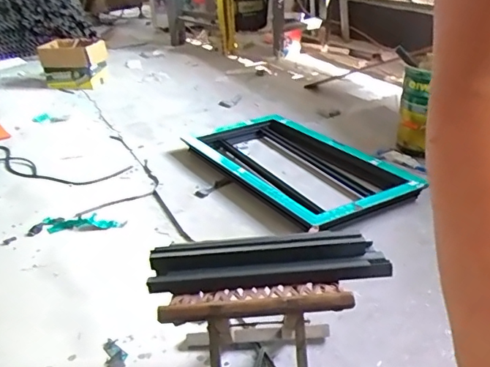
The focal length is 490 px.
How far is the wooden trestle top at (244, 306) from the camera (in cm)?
82.6
